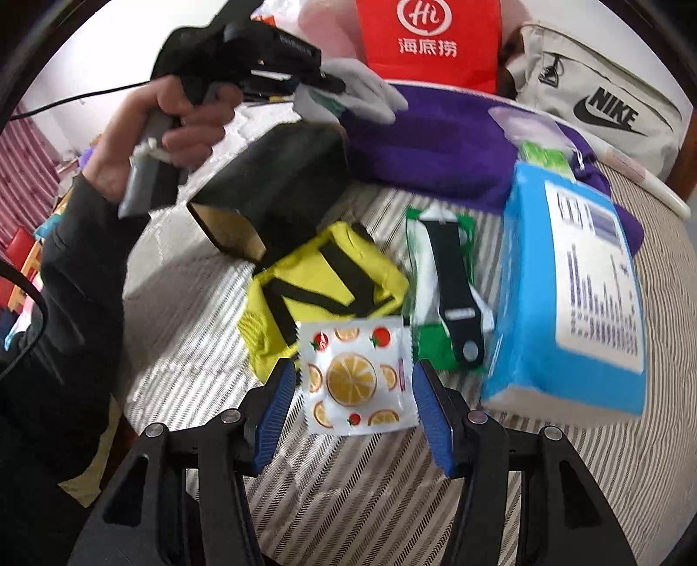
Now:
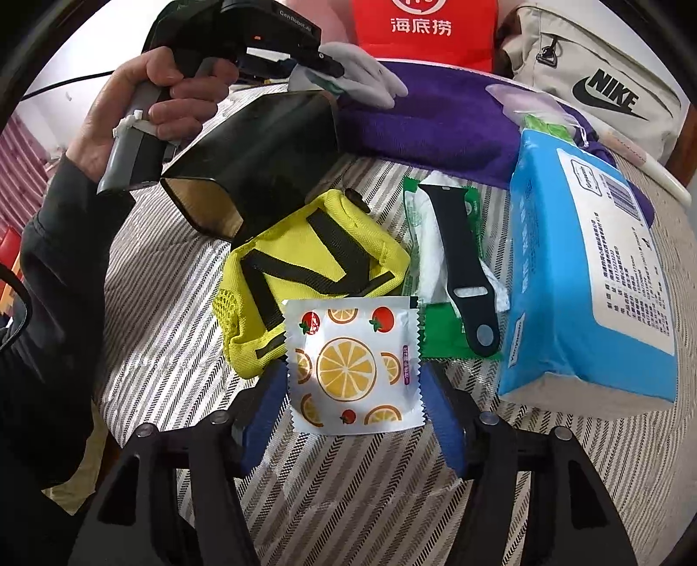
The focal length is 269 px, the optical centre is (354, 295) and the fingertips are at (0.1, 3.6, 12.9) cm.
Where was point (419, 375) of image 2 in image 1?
[412, 383]
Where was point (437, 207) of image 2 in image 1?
[433, 240]
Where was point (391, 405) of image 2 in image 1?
[390, 408]
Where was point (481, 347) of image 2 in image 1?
[466, 362]
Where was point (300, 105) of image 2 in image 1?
[311, 140]
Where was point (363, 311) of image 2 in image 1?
[364, 330]
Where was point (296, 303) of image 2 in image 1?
[308, 325]
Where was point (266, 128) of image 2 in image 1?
[282, 163]
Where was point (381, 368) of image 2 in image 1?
[381, 378]
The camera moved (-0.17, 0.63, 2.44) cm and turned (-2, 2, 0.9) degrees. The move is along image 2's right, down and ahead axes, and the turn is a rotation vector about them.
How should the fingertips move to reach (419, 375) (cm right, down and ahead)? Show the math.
In image 1: (412, 383)
Lens distortion: small
With the camera's turn undone = (412, 383) rotated by (2, -2, -0.9) degrees = (403, 371)
Shift in x = 403 - 419 = -16 px
Pixels from centre = 403 - 354 = 49 px
Depth = (focal length × move right - pixels from centre × move ahead) / shift = (269 × (-0.17) - 49 × 2.44) / (-16) = (-45.73 - 119.56) / (-16) = -165.29 / (-16) = 10.3 cm
Right of the camera ≈ 2.7 cm
Down from the camera ≈ 3.3 cm
Offset = (right, down, depth) - fingertips = (2.7, 3.3, 10.3) - (0.1, 3.6, 12.9) = (2.6, -0.3, -2.6) cm
Between the fingers? maybe
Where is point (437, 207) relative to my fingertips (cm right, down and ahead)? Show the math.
In image 1: (433, 240)
Lens distortion: too large to triangulate
Estimated depth ≈ 13.2 cm
Right of the camera ≈ 4.4 cm
Down from the camera ≈ -4.6 cm
Offset = (right, down, depth) - fingertips = (4.4, -4.6, 13.2) - (0.1, 3.6, 12.9) = (4.3, -8.2, 0.3) cm
Between the fingers? no
